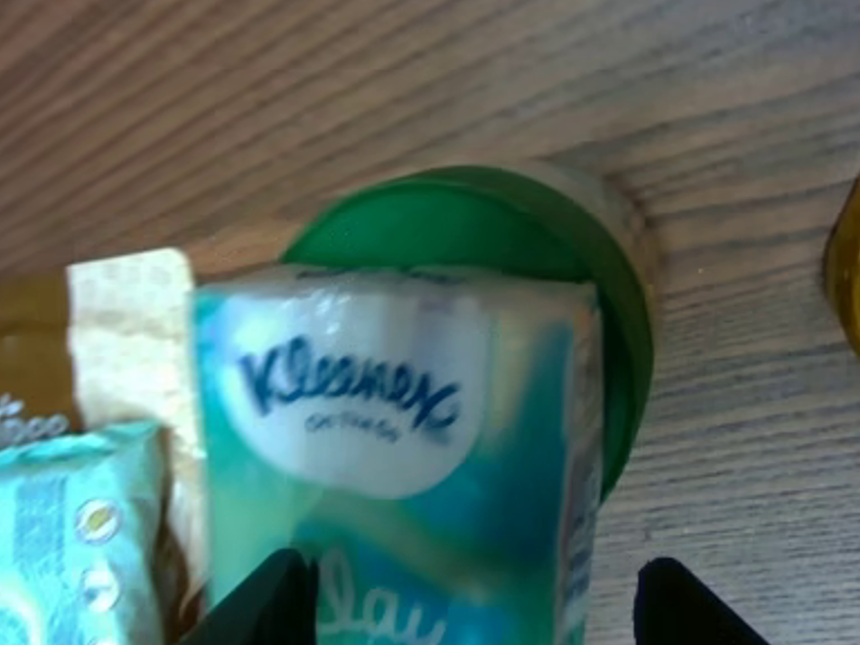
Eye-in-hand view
<question>How far should the hand move laterally to line up with the teal plastic Kleenex tissue pack near (x=399, y=386), in meters? Format: JSON Use signs: + is right.</question>
<answer>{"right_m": -0.012}</answer>
<question>How far should the hand move laterally to line up with the round green lid near (x=453, y=216), in meters? Format: JSON Use signs: + is right.</question>
<answer>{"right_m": -0.006}</answer>
<question>The teal plastic Kleenex tissue pack near (x=399, y=386): how far in front of the fingers, along the direction the hand points, in meters? Format: JSON</question>
<answer>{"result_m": 0.008}</answer>
<question>Please report the distance between the lens and the round green lid near (x=453, y=216). Use meters. Format: JSON</question>
<answer>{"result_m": 0.110}</answer>
<question>How much do I need to move up or down, in my own frame, to center the gripper on the round green lid near (x=453, y=216), in meters? Format: JSON Use signs: + is down.</question>
<answer>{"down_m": -0.041}</answer>
